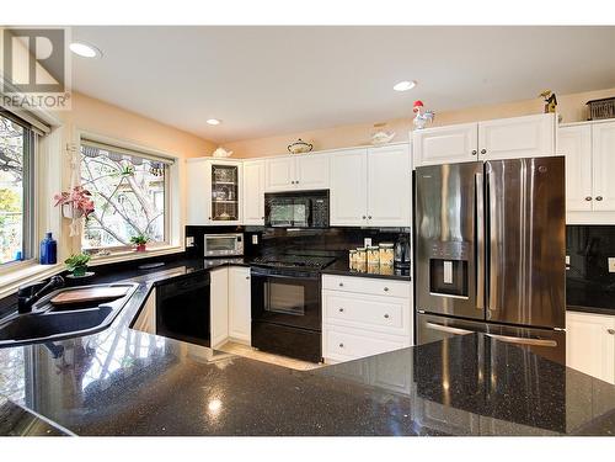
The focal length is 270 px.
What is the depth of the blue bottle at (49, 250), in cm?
189.2
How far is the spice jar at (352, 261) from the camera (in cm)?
275.2
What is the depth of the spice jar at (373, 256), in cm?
268.4
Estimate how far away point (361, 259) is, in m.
2.730
